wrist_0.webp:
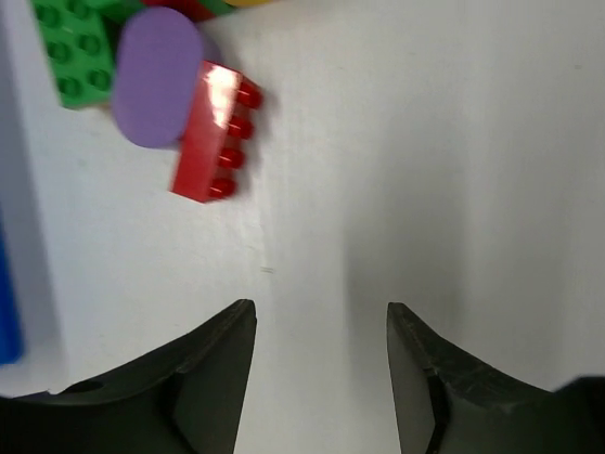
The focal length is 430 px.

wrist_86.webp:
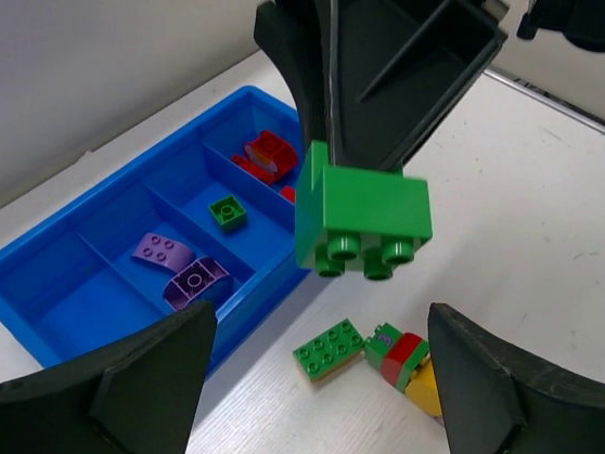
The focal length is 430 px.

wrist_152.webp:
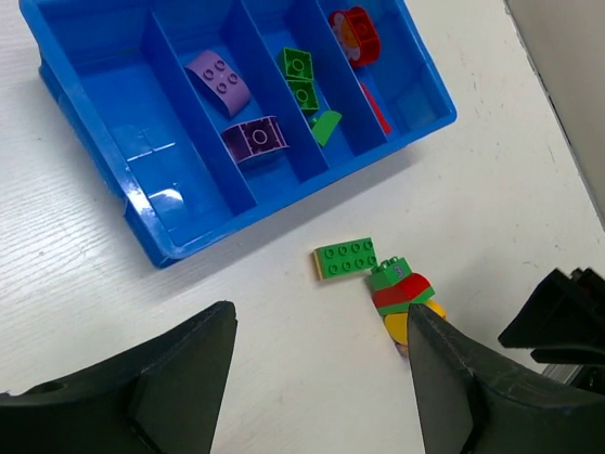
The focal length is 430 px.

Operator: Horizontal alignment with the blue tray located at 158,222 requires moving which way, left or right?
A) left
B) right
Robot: A
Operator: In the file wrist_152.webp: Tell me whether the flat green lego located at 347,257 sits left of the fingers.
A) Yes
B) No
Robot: B
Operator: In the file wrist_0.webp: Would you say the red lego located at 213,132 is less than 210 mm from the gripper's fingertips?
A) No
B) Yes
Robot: B
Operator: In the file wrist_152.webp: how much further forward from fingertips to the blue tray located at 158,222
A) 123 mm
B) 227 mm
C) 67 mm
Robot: A
